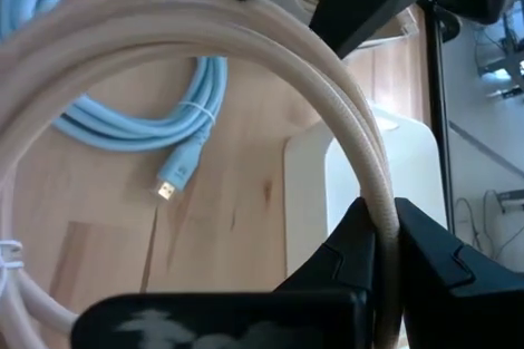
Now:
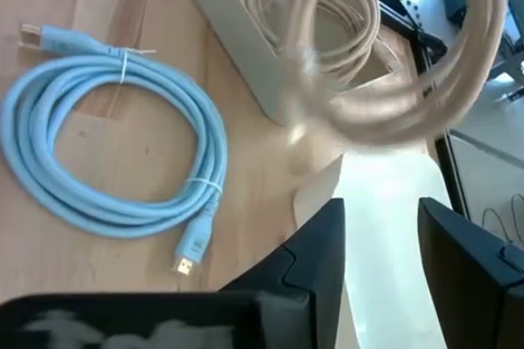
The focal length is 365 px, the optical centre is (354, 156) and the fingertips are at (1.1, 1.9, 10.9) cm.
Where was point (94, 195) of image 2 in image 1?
[82, 98]
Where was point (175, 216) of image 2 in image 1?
[163, 137]
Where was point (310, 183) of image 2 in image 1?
[305, 134]
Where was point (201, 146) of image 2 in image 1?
[199, 70]
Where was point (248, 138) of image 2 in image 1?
[248, 74]
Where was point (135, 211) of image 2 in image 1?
[123, 123]
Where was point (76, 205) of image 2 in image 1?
[63, 107]
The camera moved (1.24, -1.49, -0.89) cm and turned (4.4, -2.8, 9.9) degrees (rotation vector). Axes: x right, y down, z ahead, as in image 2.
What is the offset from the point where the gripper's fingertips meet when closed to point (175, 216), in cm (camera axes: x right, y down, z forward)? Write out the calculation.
Match in image 1: (163, 137)
Lens distortion: small
With the camera's turn undone = (163, 137) rotated by (-4.4, 2.8, -9.9) degrees = (187, 196)
Disparity in y = 196 - 216 = -20 px
Pixels from centre = 196 - 156 = 40 px
Depth = (focal length * move down - pixels from centre * move ahead) / disparity = (365 * (-1.49) - 40 * (-0.89)) / (-20) = (-543.85 - (-35.6)) / (-20) = -508.25 / (-20) = 25.4 cm
Right of the camera ~ -12.6 cm
Down from the camera ~ 4.3 cm
From the fingertips = (right, down, depth) - fingertips = (-12.6, 4.3, 25.4) - (1.1, 1.9, 10.9) = (-13.7, 2.4, 14.5) cm
Between the fingers? no
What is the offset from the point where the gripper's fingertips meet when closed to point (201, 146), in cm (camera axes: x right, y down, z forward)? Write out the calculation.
Match in image 1: (199, 70)
Lens distortion: small
With the camera's turn undone = (199, 70) rotated by (-4.4, 2.8, -9.9) degrees = (212, 126)
Disparity in y = 126 - 146 = -20 px
Pixels from centre = 126 - 156 = -30 px
Depth = (focal length * move down - pixels from centre * move ahead) / disparity = (365 * (-1.49) - (-30) * (-0.89)) / (-20) = (-543.85 - 26.7) / (-20) = -570.55 / (-20) = 28.5 cm
Right of the camera = (x - centre x) * depth / focal length = (201 - 354) * 28.5 / 365 = -11.9 cm
Down from the camera = (y - centre y) * depth / focal length = (146 - 156) * 28.5 / 365 = -0.8 cm
From the fingertips = (right, down, depth) - fingertips = (-11.9, -0.8, 28.5) - (1.1, 1.9, 10.9) = (-13.0, -2.7, 17.6) cm
Between the fingers? no
